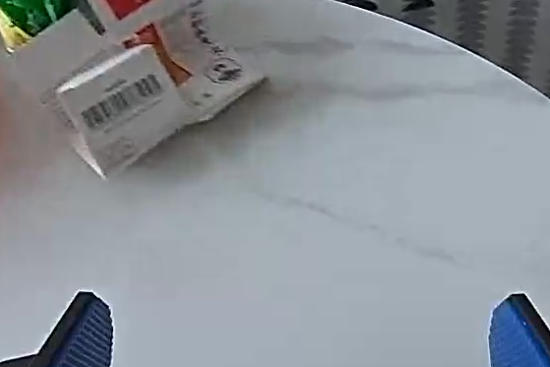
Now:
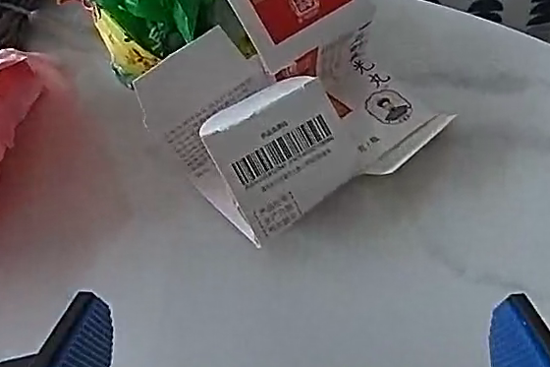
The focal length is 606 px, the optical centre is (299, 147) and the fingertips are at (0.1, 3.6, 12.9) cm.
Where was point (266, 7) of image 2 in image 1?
out of view
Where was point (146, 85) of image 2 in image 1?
[22, 58]
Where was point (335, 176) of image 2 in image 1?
[167, 122]
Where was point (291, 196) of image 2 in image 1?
[129, 137]
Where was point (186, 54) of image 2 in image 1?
[51, 33]
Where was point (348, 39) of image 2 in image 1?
[183, 16]
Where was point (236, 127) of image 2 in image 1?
[85, 84]
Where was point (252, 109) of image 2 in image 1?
[99, 71]
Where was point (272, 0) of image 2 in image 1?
out of view
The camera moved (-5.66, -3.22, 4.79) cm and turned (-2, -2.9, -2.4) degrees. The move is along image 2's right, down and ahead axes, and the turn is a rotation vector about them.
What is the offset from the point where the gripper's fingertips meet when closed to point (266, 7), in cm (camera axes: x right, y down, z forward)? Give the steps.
Match in image 1: out of view, so can't triangulate
Depth: about 21.0 cm
Right of the camera = (x - centre x) * depth / focal length = (266 - 299) * 21.0 / 606 = -1.1 cm
Down from the camera = (y - centre y) * depth / focal length = (7 - 147) * 21.0 / 606 = -4.9 cm
Offset = (right, down, depth) - fingertips = (-1.1, -4.9, 21.0) - (0.1, 3.6, 12.9) = (-1.2, -8.5, 8.1) cm
Between the fingers? no
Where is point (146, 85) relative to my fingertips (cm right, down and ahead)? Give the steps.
Match in image 1: (22, 58)
Lens distortion: too large to triangulate
Depth: about 20.9 cm
Right of the camera = (x - centre x) * depth / focal length = (146 - 299) * 20.9 / 606 = -5.3 cm
Down from the camera = (y - centre y) * depth / focal length = (85 - 147) * 20.9 / 606 = -2.1 cm
Offset = (right, down, depth) - fingertips = (-5.3, -2.1, 20.9) - (0.1, 3.6, 12.9) = (-5.4, -5.7, 8.0) cm
Between the fingers? no
